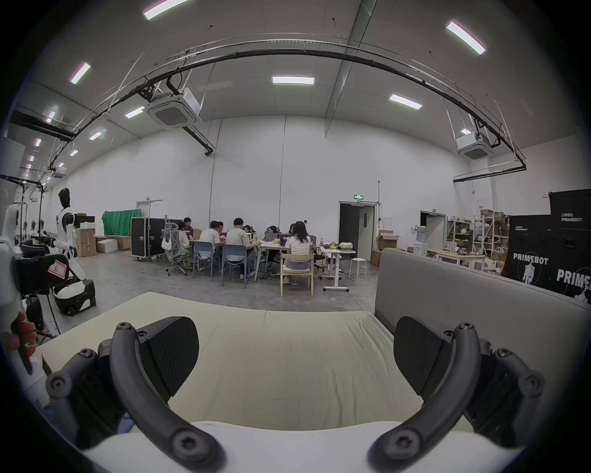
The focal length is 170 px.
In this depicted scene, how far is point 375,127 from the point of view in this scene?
5.827 m

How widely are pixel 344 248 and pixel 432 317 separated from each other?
258.9cm

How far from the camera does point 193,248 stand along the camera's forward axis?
3.673 metres

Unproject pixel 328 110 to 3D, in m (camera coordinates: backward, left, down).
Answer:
(-5.103, -1.171, -4.480)

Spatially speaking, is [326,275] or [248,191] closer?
[326,275]

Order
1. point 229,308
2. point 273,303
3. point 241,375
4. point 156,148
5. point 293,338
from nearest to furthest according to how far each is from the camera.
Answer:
point 241,375 < point 293,338 < point 229,308 < point 273,303 < point 156,148

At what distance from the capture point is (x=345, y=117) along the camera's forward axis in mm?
5567

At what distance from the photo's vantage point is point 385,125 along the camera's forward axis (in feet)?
18.405

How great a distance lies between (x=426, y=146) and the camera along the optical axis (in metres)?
5.931

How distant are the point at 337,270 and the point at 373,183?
4.481m

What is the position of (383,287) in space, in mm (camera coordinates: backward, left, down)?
(-1095, -620, 350)

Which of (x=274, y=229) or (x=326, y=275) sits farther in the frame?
(x=274, y=229)

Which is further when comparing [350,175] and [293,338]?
[350,175]

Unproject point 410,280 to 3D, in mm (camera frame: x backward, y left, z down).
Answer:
(-801, -624, 233)

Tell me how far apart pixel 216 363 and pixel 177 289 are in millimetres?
2544

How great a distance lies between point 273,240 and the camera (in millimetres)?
4092

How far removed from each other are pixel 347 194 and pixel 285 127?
11.251 feet

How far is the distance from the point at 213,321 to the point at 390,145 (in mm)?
7889

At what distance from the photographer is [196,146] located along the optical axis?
18.555ft

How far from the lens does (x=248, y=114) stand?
5.533 metres

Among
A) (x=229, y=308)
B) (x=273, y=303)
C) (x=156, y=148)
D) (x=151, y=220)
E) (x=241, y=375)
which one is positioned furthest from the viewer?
(x=156, y=148)

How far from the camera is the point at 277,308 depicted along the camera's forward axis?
2.336m

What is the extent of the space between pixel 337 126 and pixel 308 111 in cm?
126.4
